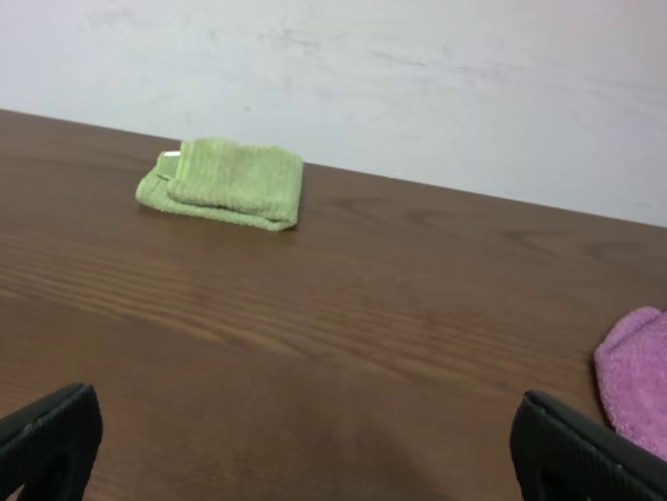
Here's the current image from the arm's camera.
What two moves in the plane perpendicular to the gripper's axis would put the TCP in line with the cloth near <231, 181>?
7.8 cm left, then 7.4 cm down
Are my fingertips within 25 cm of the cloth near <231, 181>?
no
